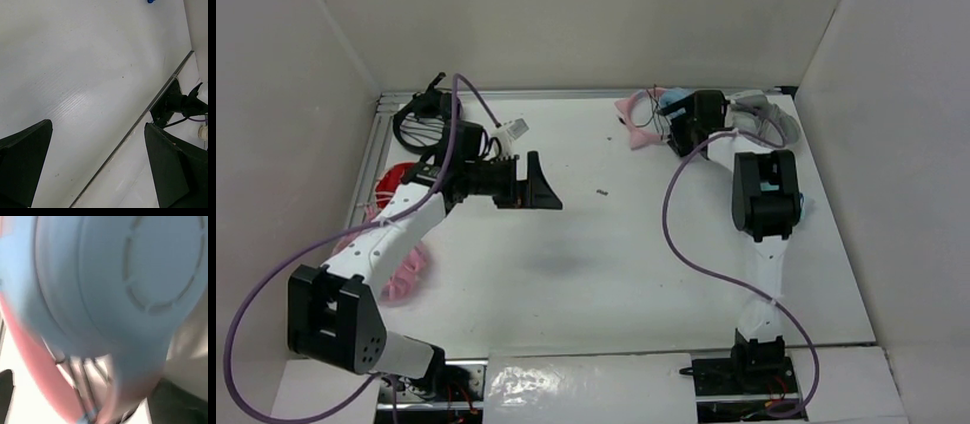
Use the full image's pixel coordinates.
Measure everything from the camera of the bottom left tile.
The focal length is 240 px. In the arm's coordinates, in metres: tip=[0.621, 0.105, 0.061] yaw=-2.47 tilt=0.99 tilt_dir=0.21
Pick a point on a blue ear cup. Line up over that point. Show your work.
Blue ear cup: at (101, 285)
Going straight down, the gripper lands at: (121, 357)
Gap right in the picture ~ 0.052 m (as if seen from straight overhead; perspective puts the point's pixel left of the landing spot)
Gap up in the picture ~ 0.071 m
Picture right, in the arm's axes = (cos(yaw), sin(yaw)) = (cos(-2.47), sin(-2.47)) = (-0.783, -0.622)
Picture up, in the arm's axes = (-sin(yaw), cos(yaw)) = (0.622, -0.783)
Move = gap right * picture right + gap up * picture up = 0.052 * (-0.783, -0.622) + 0.071 * (0.622, -0.783) = (0.003, -0.088) m
New position = tip + move = (0.621, 0.105) + (0.003, -0.088) = (0.624, 0.017) m
Distance to move = sqrt(0.003**2 + (-0.088)**2) = 0.088 m
Lined up already (within 0.02 m)? 0.088 >= 0.02, so no
